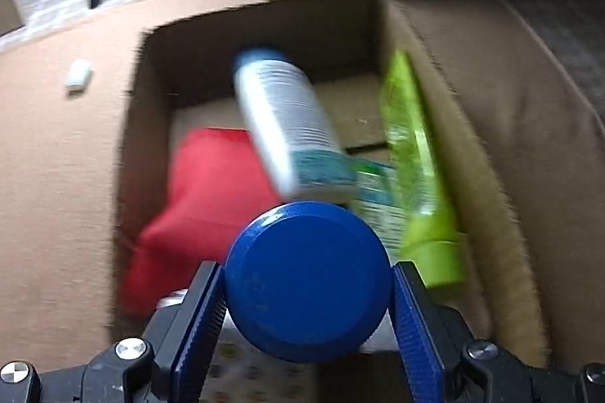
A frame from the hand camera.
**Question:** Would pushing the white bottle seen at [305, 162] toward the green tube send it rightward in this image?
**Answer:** Yes

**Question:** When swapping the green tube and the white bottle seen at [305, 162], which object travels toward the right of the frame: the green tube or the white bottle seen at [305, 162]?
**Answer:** The white bottle

